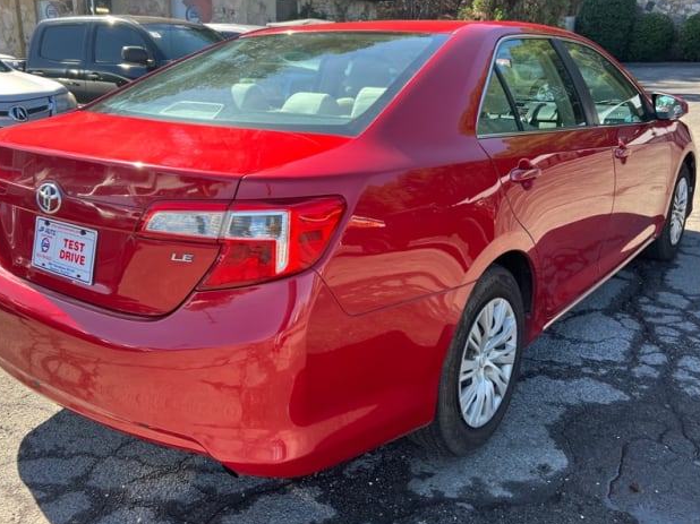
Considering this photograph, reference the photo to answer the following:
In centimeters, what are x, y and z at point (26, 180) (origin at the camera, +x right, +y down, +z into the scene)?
(-107, -27, 231)

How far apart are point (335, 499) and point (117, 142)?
1447 mm

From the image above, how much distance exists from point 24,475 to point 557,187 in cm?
244

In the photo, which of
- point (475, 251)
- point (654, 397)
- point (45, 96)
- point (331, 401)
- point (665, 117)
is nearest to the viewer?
point (331, 401)

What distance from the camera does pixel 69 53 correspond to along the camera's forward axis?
925 cm

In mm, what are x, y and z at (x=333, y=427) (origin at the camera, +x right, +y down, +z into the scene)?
(-48, 484, 2073)

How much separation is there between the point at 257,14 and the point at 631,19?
14436 mm

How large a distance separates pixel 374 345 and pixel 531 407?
4.31ft

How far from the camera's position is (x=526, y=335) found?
3.03m

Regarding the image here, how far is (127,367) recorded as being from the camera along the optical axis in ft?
6.73

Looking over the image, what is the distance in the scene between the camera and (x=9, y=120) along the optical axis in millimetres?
6123

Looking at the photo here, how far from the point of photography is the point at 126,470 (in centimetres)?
268

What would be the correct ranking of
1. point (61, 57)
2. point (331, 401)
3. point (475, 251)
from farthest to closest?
point (61, 57) → point (475, 251) → point (331, 401)

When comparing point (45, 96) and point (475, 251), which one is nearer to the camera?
point (475, 251)

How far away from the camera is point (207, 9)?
19741mm

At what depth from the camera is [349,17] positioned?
24.8 metres

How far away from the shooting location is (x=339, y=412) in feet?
6.81

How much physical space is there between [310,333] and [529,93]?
180 cm

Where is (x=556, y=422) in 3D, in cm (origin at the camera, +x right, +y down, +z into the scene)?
(88, 68, 301)

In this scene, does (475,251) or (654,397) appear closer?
(475,251)

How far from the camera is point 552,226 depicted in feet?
9.91

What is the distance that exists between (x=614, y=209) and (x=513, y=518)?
6.29 feet

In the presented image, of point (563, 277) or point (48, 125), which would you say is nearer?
point (48, 125)
